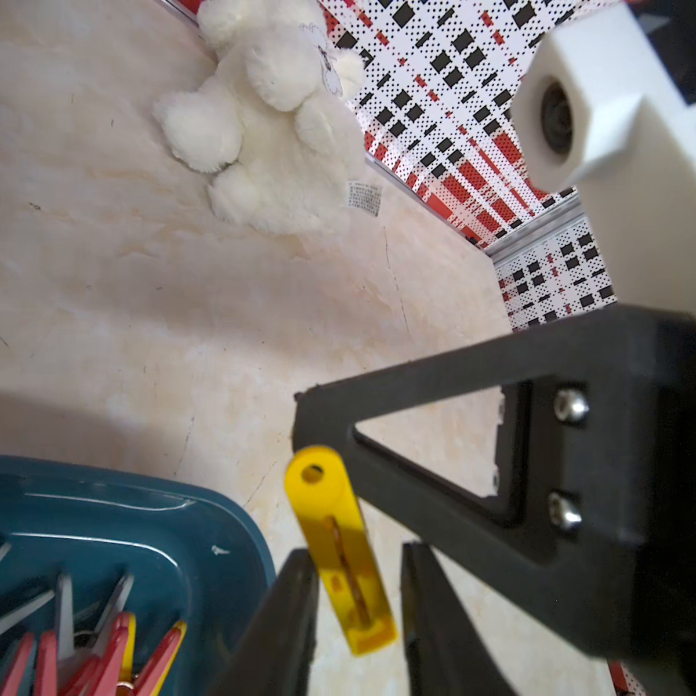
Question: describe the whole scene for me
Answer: A black gripper is over a beige, marble-patterned surface, with a yellow plastic piece that looks like a clothespin between its fingers. A teal bin with pink, yellow and whitish clothespins is at the lower left, and a white plush toy sits at the top. Red, black and white checked material is behind it.

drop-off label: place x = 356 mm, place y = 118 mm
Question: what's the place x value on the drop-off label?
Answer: 356 mm

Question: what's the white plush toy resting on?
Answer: the beige marble-patterned surface

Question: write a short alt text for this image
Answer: Robot gripper with a yellow clothespin-like piece beside a teal bin, with a white plush toy in the background.

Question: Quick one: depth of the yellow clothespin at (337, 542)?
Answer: ~3.3 in

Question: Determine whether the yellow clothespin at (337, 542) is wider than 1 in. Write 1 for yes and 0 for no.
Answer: 0

